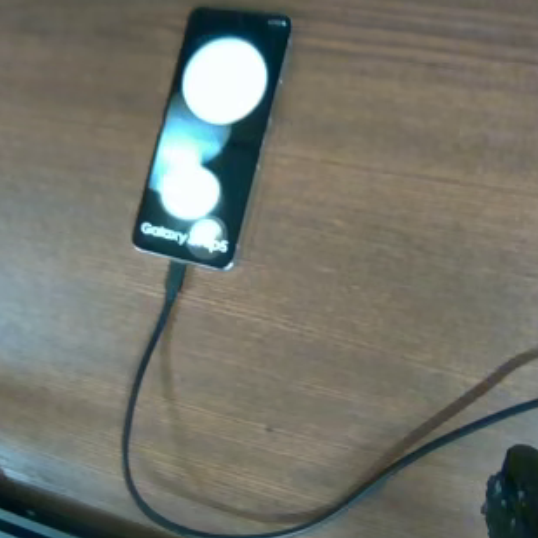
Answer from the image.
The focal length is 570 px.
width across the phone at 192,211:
6.8cm
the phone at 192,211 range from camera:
35.7cm
